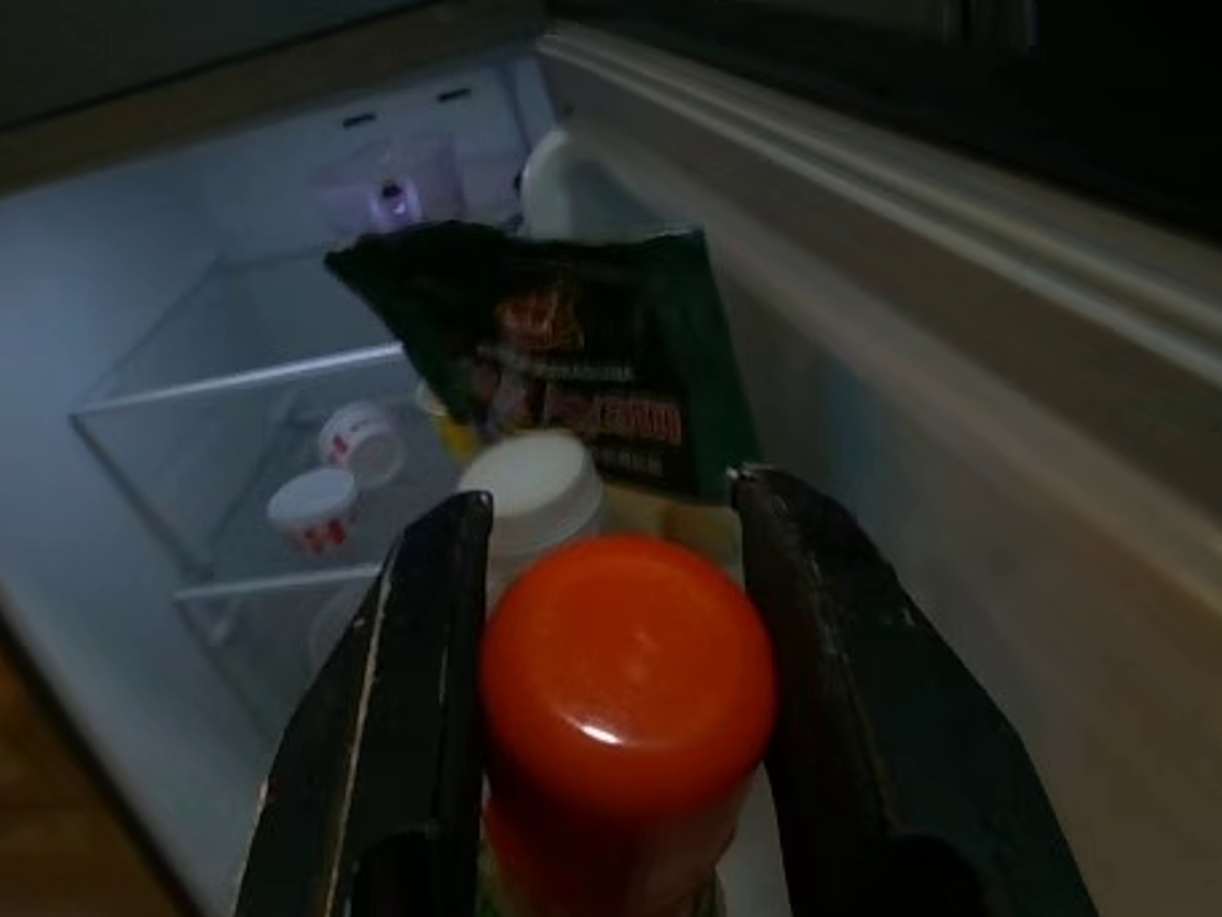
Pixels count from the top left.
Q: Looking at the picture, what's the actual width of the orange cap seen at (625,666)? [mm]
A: 22 millimetres
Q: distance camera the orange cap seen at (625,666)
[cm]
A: 8.0 centimetres
